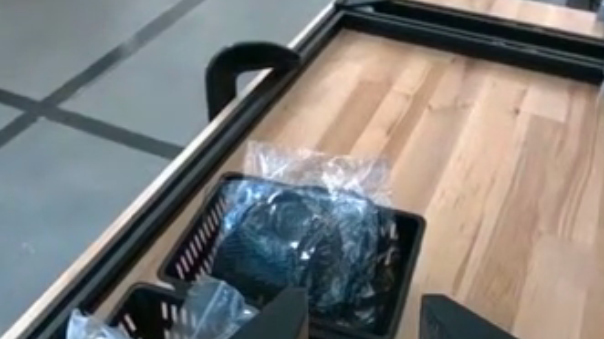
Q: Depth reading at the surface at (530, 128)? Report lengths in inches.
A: It's 23.7 inches away.
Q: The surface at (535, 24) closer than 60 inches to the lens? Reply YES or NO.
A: YES
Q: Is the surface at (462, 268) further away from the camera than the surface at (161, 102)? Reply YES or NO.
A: NO
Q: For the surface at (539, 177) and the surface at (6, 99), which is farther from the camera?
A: The surface at (6, 99) sits farther back.
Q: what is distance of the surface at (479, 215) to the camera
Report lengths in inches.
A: The depth is 19.8 inches.
